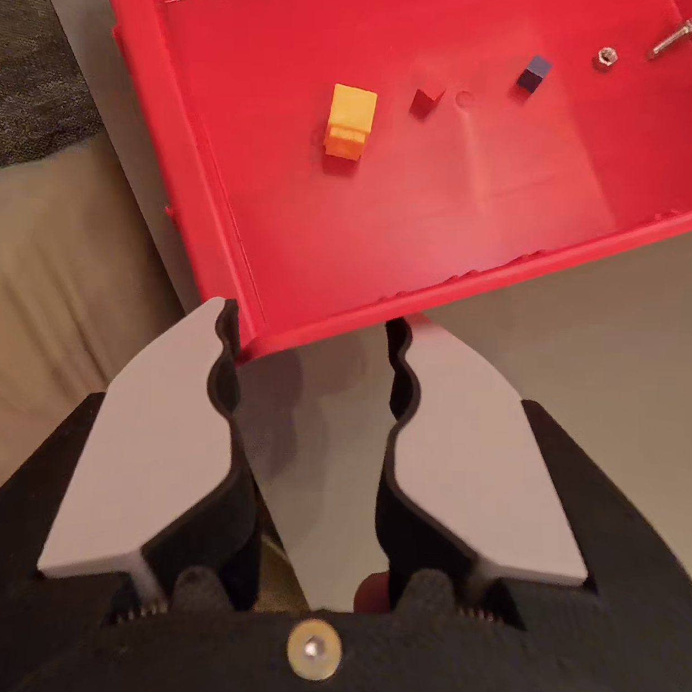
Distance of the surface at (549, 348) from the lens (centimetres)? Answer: Approximately 22.2 cm.
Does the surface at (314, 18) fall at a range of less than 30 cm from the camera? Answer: Yes
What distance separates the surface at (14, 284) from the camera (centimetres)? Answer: It's roughly 20.2 cm from the lens.
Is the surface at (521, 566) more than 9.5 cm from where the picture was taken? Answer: No
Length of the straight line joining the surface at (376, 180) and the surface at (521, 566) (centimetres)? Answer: Somewhere around 18.4 cm.
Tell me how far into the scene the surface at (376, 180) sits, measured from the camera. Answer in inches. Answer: The depth is 8.3 in.
